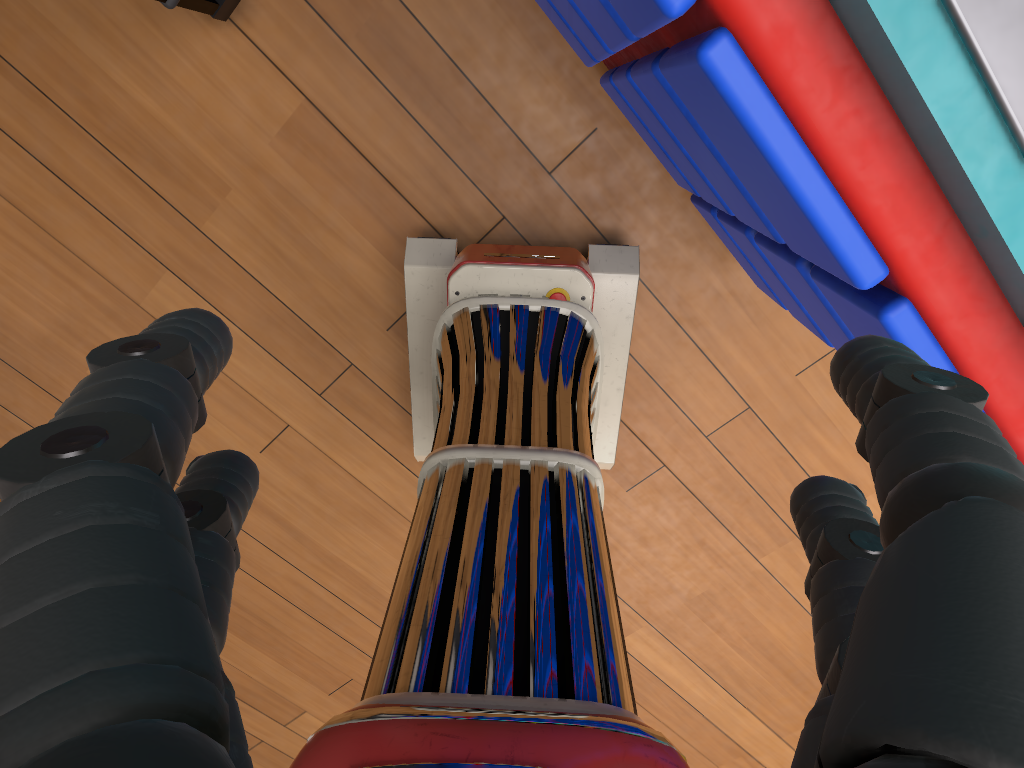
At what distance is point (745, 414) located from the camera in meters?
1.44

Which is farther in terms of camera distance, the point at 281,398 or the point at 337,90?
the point at 281,398

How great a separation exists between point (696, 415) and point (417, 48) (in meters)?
1.03

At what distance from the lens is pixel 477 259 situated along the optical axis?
1.07 metres

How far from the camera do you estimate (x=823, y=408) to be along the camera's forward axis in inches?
56.27

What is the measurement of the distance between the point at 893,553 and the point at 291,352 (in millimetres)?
1467

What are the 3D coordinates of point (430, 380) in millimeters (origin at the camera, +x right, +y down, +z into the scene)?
(-183, -8, 1283)

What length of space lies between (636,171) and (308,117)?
684mm

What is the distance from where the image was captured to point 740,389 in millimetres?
1413

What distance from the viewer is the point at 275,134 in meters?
1.19

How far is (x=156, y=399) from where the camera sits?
3.52 inches

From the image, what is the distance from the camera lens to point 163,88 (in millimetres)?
1155

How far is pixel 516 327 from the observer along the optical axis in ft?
3.41

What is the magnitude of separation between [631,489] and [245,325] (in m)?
1.07

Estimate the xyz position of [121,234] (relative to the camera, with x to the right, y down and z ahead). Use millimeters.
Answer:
(-880, -337, 1290)

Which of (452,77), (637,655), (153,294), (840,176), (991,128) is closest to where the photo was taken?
(991,128)

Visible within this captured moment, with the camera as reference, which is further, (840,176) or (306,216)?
(306,216)

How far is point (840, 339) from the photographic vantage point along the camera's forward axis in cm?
73.4

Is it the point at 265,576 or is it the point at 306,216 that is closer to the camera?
the point at 306,216

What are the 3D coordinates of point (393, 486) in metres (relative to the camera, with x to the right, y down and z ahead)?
(-0.327, 0.282, 1.578)

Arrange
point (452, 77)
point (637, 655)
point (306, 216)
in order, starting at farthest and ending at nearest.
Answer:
point (637, 655) → point (306, 216) → point (452, 77)

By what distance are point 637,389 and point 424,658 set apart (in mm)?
1029

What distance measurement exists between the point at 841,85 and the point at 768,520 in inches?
55.57
